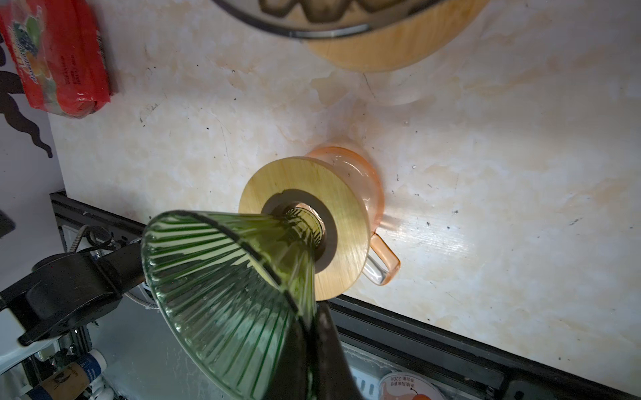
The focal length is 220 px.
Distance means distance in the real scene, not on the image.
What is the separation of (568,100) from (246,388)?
274mm

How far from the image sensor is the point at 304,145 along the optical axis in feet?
0.81

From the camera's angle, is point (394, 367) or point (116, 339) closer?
point (394, 367)

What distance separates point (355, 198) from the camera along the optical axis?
13.8 centimetres

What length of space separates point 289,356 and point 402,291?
21.5cm

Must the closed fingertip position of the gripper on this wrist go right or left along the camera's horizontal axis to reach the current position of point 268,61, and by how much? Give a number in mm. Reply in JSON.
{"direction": "left", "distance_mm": 45}

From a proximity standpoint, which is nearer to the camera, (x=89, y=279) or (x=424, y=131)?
(x=424, y=131)

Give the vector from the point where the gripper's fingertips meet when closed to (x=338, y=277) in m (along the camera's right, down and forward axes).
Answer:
(0.019, 0.006, 0.060)

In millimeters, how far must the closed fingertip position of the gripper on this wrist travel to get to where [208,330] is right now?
69

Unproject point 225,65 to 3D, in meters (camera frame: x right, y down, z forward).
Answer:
(-0.099, -0.136, 0.261)

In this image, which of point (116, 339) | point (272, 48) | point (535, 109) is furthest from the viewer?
point (116, 339)

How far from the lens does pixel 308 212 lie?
0.16 meters

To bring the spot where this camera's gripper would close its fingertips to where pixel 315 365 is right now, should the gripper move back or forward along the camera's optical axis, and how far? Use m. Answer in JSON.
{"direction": "back", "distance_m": 0.025}

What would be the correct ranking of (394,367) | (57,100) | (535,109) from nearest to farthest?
(535,109) → (394,367) → (57,100)

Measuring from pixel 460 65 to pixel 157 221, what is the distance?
0.23 m

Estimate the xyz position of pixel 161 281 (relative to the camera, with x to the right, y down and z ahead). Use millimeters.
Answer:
(-78, 45, 117)

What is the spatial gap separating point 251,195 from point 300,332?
10.8cm

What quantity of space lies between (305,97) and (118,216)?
420 millimetres

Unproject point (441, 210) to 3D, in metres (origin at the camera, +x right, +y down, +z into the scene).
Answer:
(0.123, 0.018, 0.212)

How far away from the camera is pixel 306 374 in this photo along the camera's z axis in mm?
64

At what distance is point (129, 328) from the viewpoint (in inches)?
19.38

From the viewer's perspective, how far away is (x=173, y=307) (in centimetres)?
12.2

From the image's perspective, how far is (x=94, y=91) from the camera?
308 millimetres

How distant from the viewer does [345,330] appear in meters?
0.29

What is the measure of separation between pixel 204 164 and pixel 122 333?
19.06 inches

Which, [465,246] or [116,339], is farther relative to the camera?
[116,339]

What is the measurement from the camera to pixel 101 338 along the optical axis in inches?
21.97
